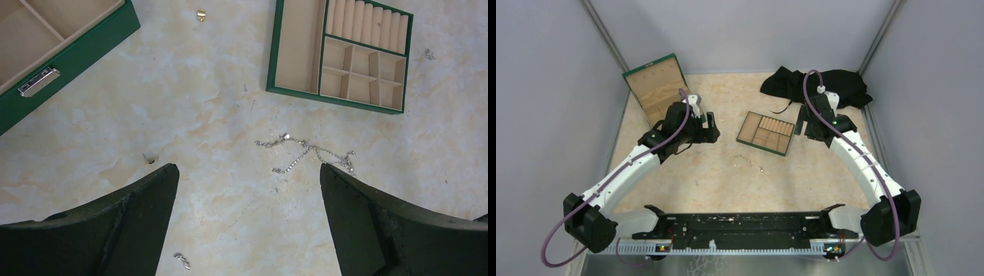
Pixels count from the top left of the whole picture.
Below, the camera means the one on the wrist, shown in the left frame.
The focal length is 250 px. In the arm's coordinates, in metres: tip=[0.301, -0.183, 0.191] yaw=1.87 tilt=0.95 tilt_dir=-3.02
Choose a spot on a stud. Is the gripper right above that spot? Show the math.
Stud: at (149, 159)
Spot straight below the gripper: (215, 159)
Error right in the image ≈ -0.081 m
Error up in the image ≈ 0.001 m
Image right, in the arm's axes = (cos(yaw), sin(yaw)) = (cos(1.87), sin(1.87)) = (-0.295, 0.956)
Image up, in the arm's axes = (-sin(yaw), cos(yaw)) = (-0.956, -0.295)
Move = error right × image right + error up × image up = -0.081 × (-0.295, 0.956) + 0.001 × (-0.956, -0.295) = (0.023, -0.078) m
New position = tip + move = (0.301, -0.183) + (0.023, -0.078) = (0.324, -0.261) m
Distance to move = √(0.023² + (-0.078)²) = 0.081 m
Lined up (within 0.02 m)? 0.081 ≥ 0.02, so no
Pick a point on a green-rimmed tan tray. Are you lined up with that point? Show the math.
Green-rimmed tan tray: at (333, 97)
Spot straight below the gripper: (215, 159)
Error right in the image ≈ 0.158 m
Error up in the image ≈ 0.085 m
Image right, in the arm's axes = (cos(yaw), sin(yaw)) = (cos(1.87), sin(1.87)) = (-0.295, 0.956)
Image up, in the arm's axes = (-sin(yaw), cos(yaw)) = (-0.956, -0.295)
Move = error right × image right + error up × image up = 0.158 × (-0.295, 0.956) + 0.085 × (-0.956, -0.295) = (-0.128, 0.126) m
New position = tip + move = (0.301, -0.183) + (-0.128, 0.126) = (0.173, -0.057) m
Distance to move = √((-0.128)² + 0.126²) = 0.180 m
Lined up (within 0.02 m)? 0.180 ≥ 0.02, so no
